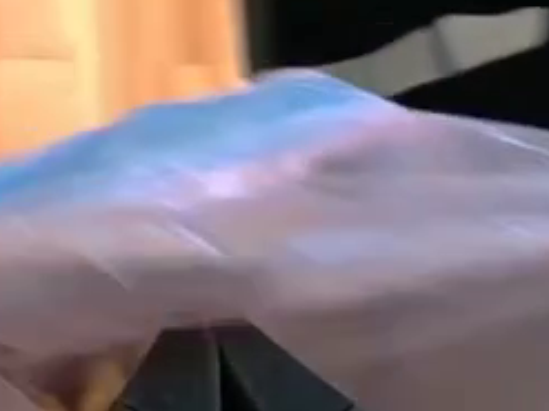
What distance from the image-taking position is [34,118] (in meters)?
0.31

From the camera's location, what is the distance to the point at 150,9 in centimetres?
34.9

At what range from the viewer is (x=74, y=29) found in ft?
1.06

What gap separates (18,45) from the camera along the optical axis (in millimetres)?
306

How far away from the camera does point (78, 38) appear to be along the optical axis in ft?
1.06

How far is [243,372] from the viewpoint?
0.266 ft

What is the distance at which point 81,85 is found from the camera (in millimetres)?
325

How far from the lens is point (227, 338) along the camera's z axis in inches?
3.61
